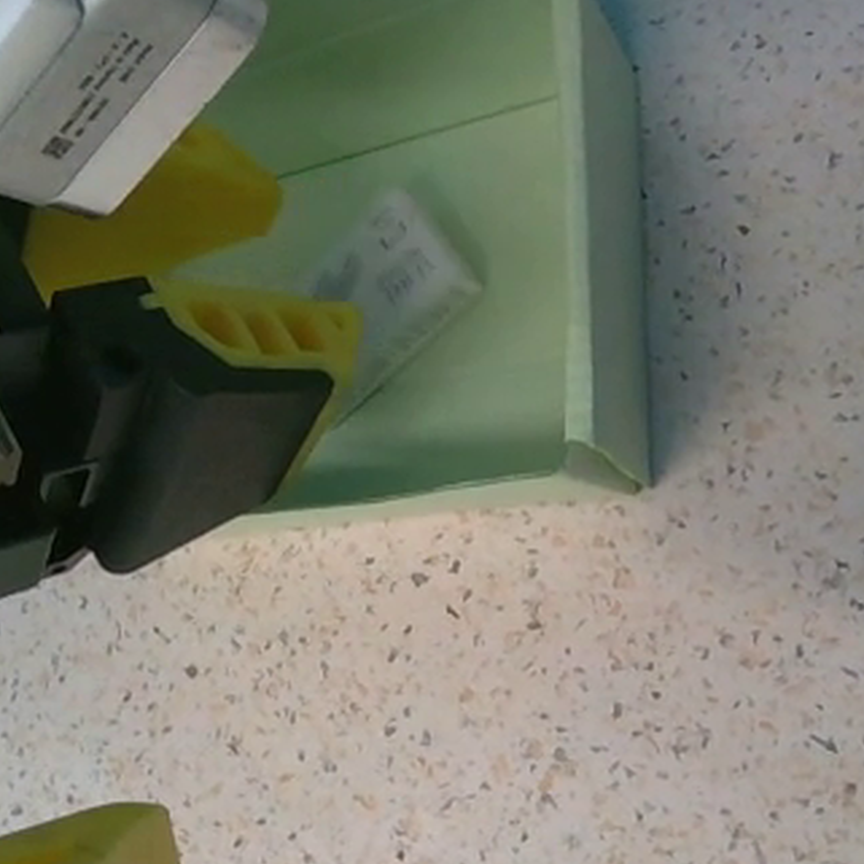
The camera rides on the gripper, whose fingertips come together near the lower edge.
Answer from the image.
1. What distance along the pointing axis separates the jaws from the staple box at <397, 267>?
Still 18.5 centimeters.
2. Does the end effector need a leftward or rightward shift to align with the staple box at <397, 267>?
Should be left.
